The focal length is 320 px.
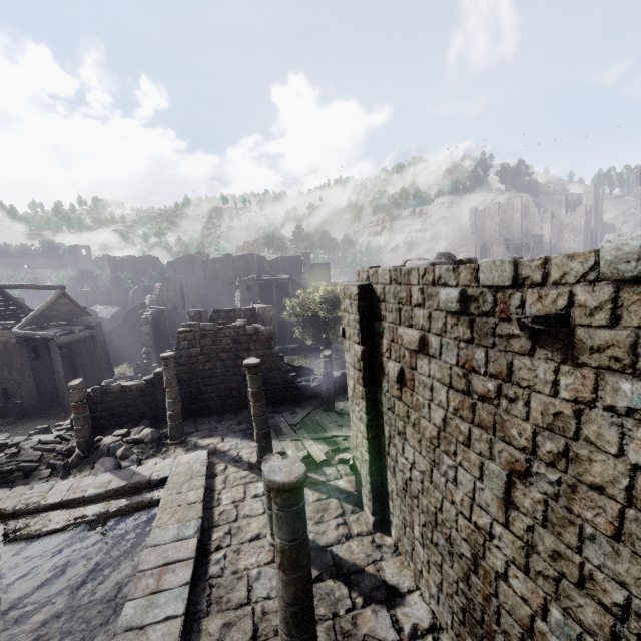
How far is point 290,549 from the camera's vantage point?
15.0 ft

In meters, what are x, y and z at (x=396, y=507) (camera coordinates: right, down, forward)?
(1.83, 4.52, 7.76)

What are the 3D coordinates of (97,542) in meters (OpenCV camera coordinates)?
(-6.28, 6.26, 9.04)

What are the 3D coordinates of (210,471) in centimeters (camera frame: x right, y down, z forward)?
(-398, 547, 1162)

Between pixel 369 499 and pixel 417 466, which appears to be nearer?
pixel 417 466

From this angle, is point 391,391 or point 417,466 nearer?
point 417,466

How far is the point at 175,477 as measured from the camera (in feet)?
35.7

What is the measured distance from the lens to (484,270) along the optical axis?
4352 mm

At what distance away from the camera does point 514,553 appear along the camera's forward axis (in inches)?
170

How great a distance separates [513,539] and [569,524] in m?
1.05

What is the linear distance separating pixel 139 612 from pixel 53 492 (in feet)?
22.6

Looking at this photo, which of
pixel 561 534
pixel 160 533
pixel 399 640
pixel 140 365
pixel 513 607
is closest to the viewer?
pixel 561 534

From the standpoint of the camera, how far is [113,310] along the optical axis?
51875 millimetres

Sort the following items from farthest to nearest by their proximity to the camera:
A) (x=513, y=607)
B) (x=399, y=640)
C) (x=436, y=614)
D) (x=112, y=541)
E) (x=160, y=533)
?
1. (x=112, y=541)
2. (x=160, y=533)
3. (x=436, y=614)
4. (x=399, y=640)
5. (x=513, y=607)

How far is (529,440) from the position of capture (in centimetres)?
396

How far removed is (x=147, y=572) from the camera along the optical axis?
23.8ft

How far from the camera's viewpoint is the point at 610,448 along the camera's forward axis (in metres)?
3.09

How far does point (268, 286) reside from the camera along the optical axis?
45.5 metres

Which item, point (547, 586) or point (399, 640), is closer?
point (547, 586)

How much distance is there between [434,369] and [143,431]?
13.5 meters

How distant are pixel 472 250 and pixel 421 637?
76.1 m

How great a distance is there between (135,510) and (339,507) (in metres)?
6.56

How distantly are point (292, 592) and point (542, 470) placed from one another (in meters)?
3.83
